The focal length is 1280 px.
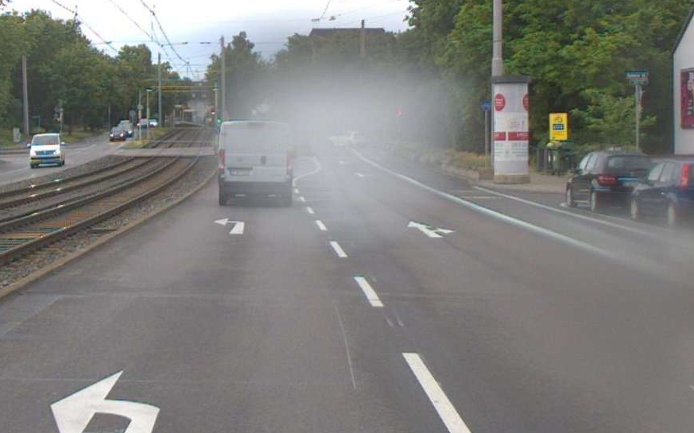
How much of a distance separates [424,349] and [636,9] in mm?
57976

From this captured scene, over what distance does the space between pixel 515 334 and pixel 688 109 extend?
5244 cm

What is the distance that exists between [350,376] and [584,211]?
25.4m

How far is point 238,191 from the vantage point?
111 ft

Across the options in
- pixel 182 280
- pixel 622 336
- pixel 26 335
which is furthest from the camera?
pixel 182 280

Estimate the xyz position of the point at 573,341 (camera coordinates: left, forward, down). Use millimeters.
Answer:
(-1902, 11083, 1001)

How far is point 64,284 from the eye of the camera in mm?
14505

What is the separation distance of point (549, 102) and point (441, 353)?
61189mm

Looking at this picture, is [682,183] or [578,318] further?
[682,183]

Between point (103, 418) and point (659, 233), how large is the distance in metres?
20.0

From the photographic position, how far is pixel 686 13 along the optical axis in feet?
213

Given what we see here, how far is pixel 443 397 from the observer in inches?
331

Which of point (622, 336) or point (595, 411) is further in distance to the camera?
point (622, 336)

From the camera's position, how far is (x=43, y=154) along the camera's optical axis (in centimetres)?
7658

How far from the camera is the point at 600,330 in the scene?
11963 millimetres

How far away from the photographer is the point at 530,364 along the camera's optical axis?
9786 mm

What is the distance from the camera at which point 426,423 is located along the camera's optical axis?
7581mm

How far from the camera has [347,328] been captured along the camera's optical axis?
38.0 feet

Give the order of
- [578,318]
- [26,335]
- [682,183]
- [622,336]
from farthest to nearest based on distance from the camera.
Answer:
[682,183] > [578,318] > [622,336] > [26,335]

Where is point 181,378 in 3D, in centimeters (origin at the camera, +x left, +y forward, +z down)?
(114, 880, 106)

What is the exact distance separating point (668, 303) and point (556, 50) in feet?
175

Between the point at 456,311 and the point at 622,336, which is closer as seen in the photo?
the point at 622,336

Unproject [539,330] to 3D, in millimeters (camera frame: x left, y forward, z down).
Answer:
(-1704, 11693, 971)
